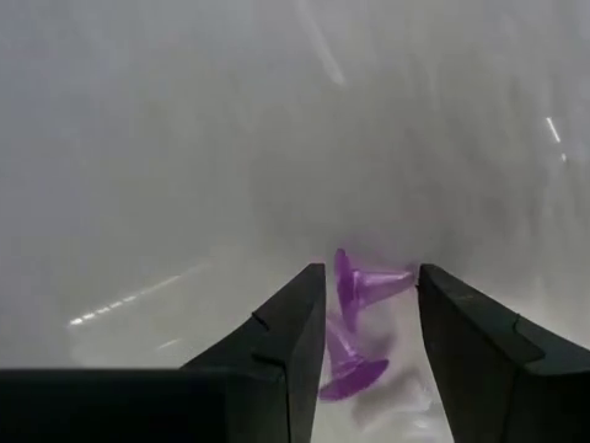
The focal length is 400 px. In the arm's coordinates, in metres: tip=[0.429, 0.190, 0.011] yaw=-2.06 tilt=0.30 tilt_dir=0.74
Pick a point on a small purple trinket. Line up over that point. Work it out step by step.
Small purple trinket: pixel (364, 286)
Going straight down, the gripper lands at: (383, 282)
Gap right in the image ≈ -0.005 m
Gap up in the image ≈ -0.001 m
Image right, in the arm's axes = (cos(yaw), sin(yaw)) = (cos(-2.06), sin(-2.06)) = (-0.470, -0.883)
Image up, in the arm's axes = (-sin(yaw), cos(yaw)) = (0.883, -0.470)
Move = gap right × image right + gap up × image up = -0.005 × (-0.470, -0.883) + (-0.001) × (0.883, -0.470) = (0.001, 0.005) m
Target = tip + move = (0.429, 0.190) + (0.001, 0.005) = (0.430, 0.195) m
Distance to move = √(0.001² + 0.005²) = 0.005 m
Lined up already (within 0.02 m)? 0.005 < 0.02, so yes
